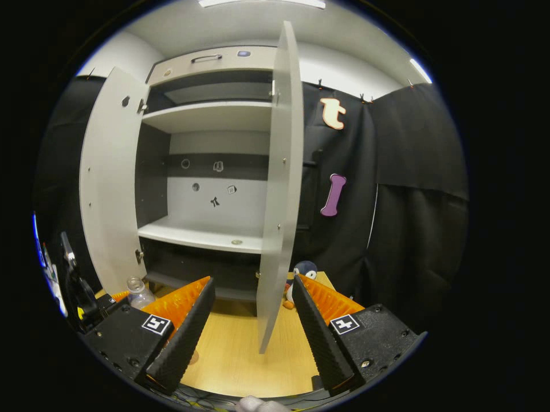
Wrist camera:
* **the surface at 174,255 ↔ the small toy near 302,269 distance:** 571 mm
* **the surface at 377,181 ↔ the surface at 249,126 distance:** 942 mm
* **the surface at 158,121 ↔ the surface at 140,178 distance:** 263 mm
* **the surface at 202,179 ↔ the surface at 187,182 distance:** 79 mm
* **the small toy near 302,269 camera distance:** 597 mm
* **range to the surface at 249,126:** 576 mm
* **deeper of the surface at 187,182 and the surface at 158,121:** the surface at 187,182
